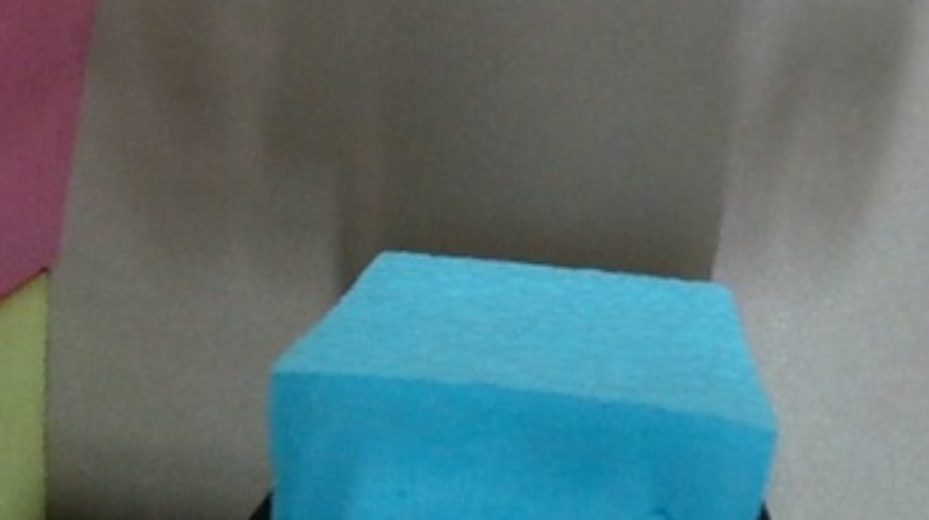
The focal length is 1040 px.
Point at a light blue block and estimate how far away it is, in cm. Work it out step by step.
Position in the image: (524, 452)
Opposite edges: (275, 505), (758, 513)
Size in pixels = sqrt((758 - 275)^2 + (513 - 505)^2) = 483 px
Physical size ≈ 5.7 cm
Distance from the camera = focal length * physical size / size in pixels = 1040 * 5.7 / 483 = 12.3 cm
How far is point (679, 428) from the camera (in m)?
0.117
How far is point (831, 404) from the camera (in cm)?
19.1
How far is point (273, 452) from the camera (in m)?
0.119
